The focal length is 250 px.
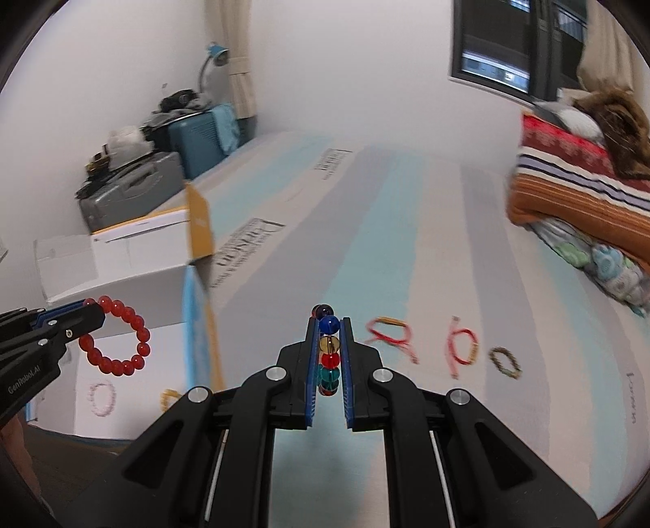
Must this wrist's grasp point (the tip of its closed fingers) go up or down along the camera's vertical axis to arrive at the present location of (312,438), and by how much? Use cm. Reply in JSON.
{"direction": "down", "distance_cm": 18.0}

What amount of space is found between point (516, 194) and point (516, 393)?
0.665m

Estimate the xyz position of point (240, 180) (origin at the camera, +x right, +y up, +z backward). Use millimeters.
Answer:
(-330, 308, -830)

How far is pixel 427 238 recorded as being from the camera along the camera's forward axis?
603mm

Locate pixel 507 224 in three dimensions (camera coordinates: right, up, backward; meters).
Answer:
(0.601, 0.139, -0.695)

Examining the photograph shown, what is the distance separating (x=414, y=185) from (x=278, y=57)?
37.08 inches

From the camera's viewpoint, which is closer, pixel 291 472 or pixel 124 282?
pixel 291 472

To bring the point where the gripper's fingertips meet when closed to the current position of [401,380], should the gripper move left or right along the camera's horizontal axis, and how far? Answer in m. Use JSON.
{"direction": "right", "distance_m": 0.021}

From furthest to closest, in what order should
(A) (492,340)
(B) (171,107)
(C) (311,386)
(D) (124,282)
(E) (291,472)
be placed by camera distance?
(B) (171,107) → (A) (492,340) → (D) (124,282) → (E) (291,472) → (C) (311,386)

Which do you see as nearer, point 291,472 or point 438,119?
point 291,472

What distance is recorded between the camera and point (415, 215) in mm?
687

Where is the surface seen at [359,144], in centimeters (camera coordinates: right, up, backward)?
(13.0, 55.9, -106.2)

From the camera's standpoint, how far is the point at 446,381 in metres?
0.312

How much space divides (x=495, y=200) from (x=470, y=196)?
0.396ft

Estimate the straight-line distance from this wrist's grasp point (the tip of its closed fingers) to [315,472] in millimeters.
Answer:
233

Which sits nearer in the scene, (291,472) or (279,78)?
(291,472)

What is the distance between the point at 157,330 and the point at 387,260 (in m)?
0.476

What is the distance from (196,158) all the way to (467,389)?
119.7 cm

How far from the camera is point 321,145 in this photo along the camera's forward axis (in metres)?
1.050

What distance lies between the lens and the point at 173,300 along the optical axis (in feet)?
1.102

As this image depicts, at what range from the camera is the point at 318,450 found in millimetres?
246

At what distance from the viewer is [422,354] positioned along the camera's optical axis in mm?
350

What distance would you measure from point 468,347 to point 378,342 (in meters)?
0.157

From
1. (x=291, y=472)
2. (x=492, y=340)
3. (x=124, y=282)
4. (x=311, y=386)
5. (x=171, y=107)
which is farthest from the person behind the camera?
(x=171, y=107)

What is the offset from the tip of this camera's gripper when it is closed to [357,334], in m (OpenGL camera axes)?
(0.040, -0.072, -0.253)

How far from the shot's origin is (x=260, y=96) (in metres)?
1.061

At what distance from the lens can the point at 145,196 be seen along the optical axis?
28.29 inches
